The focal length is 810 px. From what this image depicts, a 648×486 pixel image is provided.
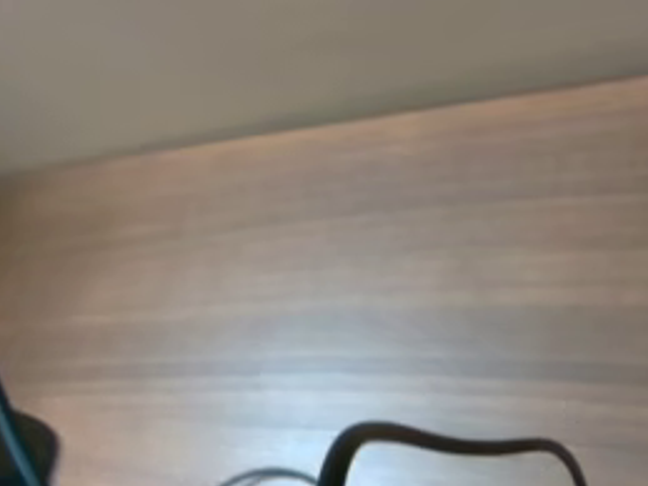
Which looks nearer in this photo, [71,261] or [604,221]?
[604,221]

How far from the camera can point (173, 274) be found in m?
0.749

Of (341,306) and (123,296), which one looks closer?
(341,306)

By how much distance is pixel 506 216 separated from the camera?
0.584 m

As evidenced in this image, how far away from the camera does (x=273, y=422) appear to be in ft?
1.980

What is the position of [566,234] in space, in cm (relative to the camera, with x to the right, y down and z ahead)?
(16.5, -0.5, 55.2)

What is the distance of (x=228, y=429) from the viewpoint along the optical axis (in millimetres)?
623

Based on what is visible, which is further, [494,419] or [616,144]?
[616,144]

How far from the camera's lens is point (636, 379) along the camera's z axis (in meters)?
0.477

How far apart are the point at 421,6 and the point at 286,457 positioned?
1.119 ft

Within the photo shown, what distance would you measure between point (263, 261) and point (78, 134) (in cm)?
31.9

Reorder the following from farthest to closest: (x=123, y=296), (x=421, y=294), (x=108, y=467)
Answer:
(x=123, y=296), (x=108, y=467), (x=421, y=294)

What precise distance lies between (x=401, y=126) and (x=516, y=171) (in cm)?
12.5

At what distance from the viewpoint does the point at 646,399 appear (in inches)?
18.43

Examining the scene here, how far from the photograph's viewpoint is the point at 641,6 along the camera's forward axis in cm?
54.5

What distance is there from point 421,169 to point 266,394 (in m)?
0.215

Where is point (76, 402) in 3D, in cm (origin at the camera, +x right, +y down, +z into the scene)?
(-22.5, 14.5, 73.6)

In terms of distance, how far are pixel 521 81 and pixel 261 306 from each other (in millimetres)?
275

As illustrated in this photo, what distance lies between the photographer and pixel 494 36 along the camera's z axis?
0.604 metres

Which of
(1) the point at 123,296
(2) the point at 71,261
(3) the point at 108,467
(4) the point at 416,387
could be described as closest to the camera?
(4) the point at 416,387

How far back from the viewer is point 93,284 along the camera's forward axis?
0.804m

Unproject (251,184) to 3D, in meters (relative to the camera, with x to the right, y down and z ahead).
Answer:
(-0.066, -0.053, 0.752)

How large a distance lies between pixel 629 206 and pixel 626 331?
3.55 inches
